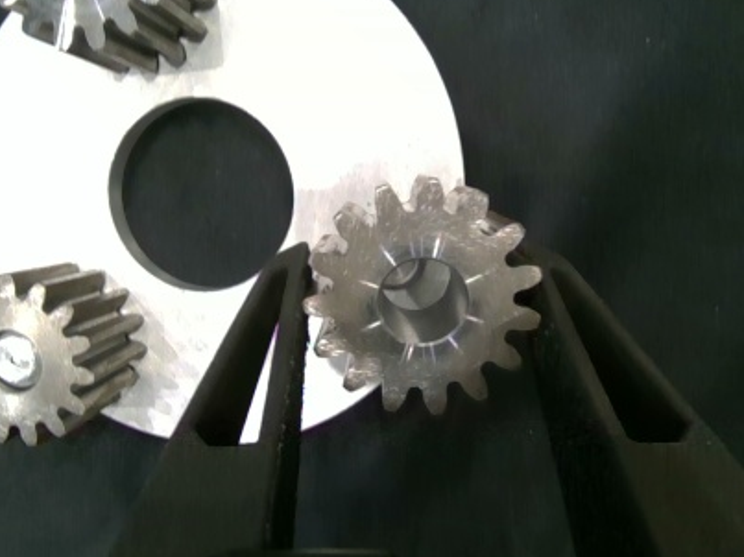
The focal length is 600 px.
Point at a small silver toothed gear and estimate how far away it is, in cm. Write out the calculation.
Pixel: (43, 347)
Endpoints: (25, 272), (52, 434)
Apparent size = √((52 - 25)² + (434 - 272)²) = 164 px
Real size ≈ 3.8 cm
Depth = focal length × real size / apparent size = 600 × 3.8 / 164 = 13.9 cm
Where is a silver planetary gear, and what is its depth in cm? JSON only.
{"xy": [109, 6], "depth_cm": 12.2}
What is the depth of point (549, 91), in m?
0.148
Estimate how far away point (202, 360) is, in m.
0.158
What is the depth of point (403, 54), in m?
0.139
